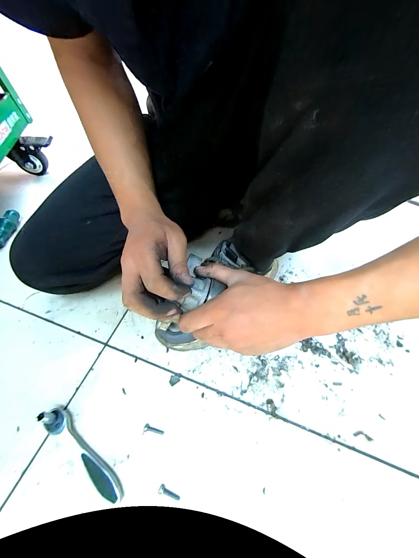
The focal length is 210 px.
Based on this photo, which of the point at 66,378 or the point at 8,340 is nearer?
the point at 66,378

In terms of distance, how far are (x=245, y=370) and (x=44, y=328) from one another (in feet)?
1.175

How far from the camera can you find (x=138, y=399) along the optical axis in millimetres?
317

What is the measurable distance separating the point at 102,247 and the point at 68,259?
48mm

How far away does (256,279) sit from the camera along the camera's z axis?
21.9cm

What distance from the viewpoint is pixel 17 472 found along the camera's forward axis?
0.269 m

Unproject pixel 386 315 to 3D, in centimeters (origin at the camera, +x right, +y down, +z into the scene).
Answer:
(14.3, 3.0, 17.0)

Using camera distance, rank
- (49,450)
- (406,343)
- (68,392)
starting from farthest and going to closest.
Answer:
1. (406,343)
2. (68,392)
3. (49,450)

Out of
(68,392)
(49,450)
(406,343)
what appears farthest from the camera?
(406,343)

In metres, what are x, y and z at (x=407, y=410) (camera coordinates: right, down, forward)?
(0.289, 0.193, 0.309)

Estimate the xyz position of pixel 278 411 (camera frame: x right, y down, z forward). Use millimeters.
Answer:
(101, 195, 309)

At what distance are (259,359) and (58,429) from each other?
0.300m

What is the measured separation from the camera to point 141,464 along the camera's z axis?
277 millimetres

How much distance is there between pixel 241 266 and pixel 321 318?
0.508ft

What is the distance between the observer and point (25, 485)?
0.262m

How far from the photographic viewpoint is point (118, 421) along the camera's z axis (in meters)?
0.302

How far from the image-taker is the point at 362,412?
0.308m

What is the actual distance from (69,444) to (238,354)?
10.38 inches

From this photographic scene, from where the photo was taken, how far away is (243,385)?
32.9 centimetres

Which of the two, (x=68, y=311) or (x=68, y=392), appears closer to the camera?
(x=68, y=392)

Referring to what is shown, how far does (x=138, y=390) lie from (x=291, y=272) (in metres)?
0.355

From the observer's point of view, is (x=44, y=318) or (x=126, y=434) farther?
(x=44, y=318)

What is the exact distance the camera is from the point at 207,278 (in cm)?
24.2
